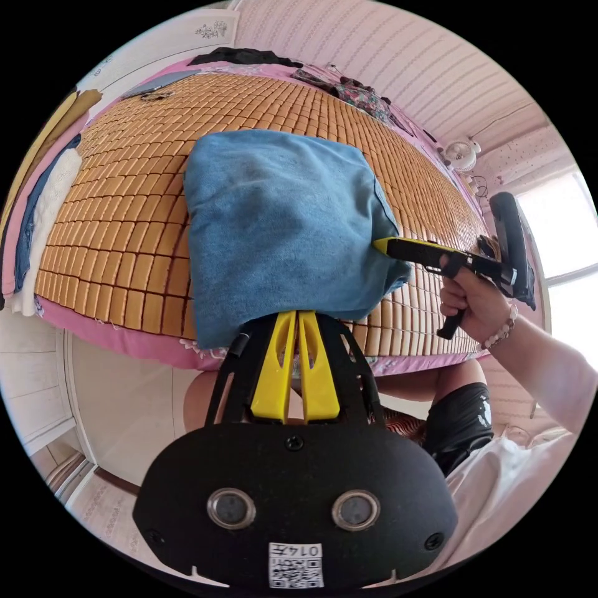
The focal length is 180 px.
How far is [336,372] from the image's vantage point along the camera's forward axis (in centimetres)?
7.6

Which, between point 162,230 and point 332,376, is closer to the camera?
point 332,376

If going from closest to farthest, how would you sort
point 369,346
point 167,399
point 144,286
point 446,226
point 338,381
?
1. point 338,381
2. point 144,286
3. point 369,346
4. point 446,226
5. point 167,399

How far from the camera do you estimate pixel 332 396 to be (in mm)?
66

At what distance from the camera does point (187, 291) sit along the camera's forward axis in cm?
14.9

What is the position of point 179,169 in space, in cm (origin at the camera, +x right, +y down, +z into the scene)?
(-15.9, -17.8, 15.4)

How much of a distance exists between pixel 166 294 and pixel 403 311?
304 millimetres

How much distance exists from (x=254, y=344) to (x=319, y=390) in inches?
1.60

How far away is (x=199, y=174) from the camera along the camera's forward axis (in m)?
0.12

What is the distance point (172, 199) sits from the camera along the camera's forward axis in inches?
5.87

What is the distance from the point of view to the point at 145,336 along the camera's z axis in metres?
0.14

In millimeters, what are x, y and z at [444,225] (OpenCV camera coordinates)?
(418, -229, 375)

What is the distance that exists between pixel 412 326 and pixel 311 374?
9.45 inches

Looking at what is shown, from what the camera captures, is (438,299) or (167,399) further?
(167,399)

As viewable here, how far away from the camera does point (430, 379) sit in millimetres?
453

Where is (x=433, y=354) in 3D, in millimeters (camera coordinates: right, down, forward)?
(248, 92, 263)

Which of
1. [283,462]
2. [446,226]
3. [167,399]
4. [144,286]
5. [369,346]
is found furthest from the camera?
[167,399]

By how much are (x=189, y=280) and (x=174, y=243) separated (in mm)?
45

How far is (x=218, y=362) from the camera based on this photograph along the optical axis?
16.9cm

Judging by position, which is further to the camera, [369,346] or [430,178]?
[430,178]

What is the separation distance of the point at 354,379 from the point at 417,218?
407 millimetres

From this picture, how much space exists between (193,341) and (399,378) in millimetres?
654

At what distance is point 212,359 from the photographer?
16.7cm
